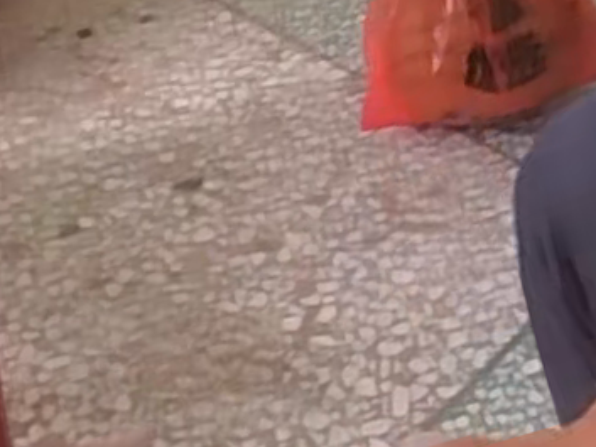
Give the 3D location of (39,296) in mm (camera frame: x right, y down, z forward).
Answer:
(-241, 68, 1037)

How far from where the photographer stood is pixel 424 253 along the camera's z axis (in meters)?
1.036

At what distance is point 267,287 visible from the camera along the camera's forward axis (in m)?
1.025

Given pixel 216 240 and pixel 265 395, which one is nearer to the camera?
pixel 265 395

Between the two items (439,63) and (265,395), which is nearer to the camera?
(265,395)

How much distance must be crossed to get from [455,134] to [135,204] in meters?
0.342

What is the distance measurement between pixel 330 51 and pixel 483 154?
0.794 feet

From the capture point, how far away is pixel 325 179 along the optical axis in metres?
1.118

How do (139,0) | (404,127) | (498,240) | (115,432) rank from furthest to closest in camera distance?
(139,0) > (404,127) > (498,240) > (115,432)

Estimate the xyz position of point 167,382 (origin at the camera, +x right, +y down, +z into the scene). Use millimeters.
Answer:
(-113, 139, 965)

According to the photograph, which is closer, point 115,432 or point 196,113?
point 115,432

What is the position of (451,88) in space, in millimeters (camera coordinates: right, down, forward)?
(152, -133, 1063)

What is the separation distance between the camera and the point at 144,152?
116.1 centimetres

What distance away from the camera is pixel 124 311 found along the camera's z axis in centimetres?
102.4

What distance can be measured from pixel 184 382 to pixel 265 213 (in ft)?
0.677

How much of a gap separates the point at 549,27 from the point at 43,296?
55.2 centimetres

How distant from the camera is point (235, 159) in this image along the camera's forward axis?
1.148m

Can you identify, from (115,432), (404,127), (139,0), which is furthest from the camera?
(139,0)

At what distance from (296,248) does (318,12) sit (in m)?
0.387

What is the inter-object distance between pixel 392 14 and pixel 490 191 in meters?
0.202

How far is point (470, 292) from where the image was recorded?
3.269 feet

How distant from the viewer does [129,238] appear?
3.548 ft

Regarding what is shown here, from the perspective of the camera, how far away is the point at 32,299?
1034 mm
